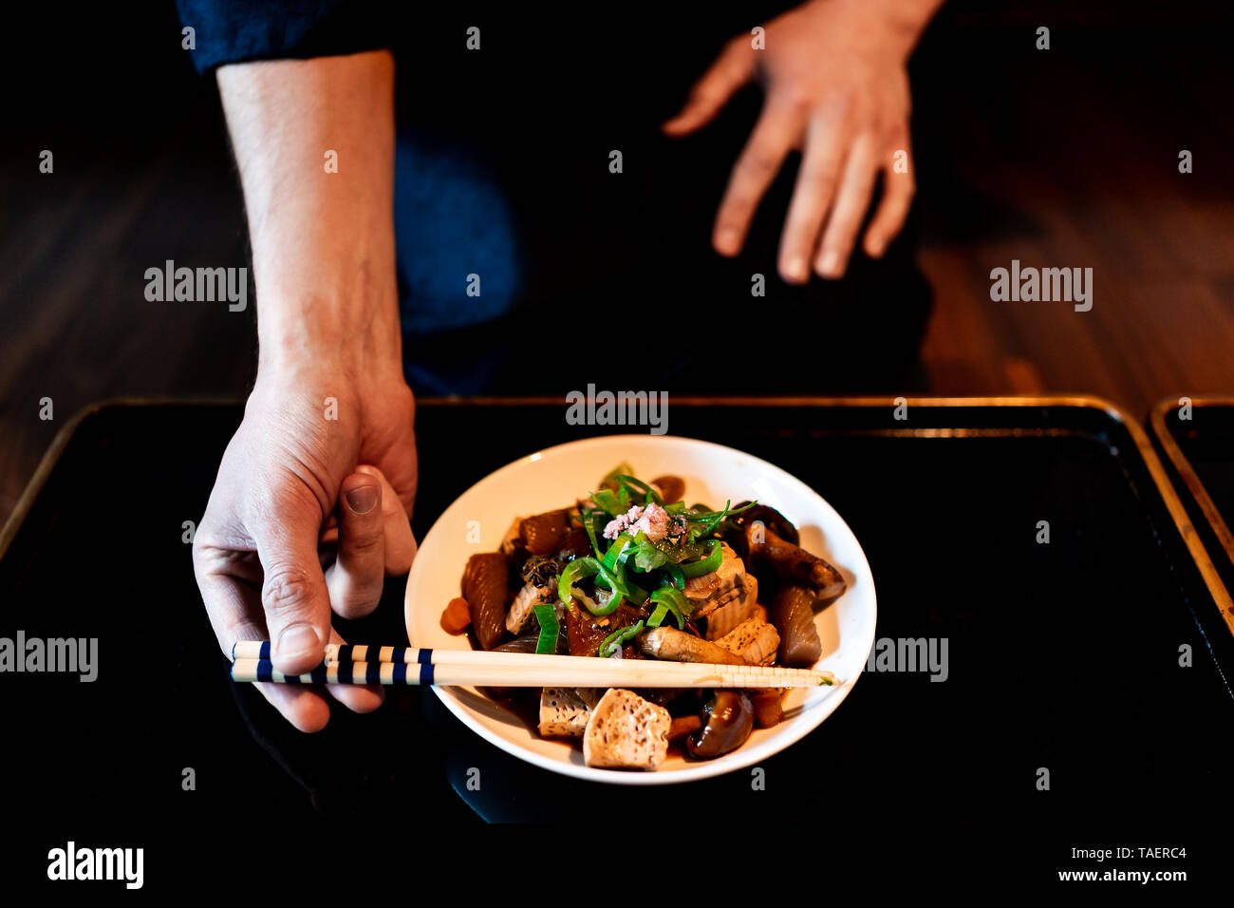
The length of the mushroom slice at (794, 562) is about 4.1 cm.
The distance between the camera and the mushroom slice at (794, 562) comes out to 39.7 cm.
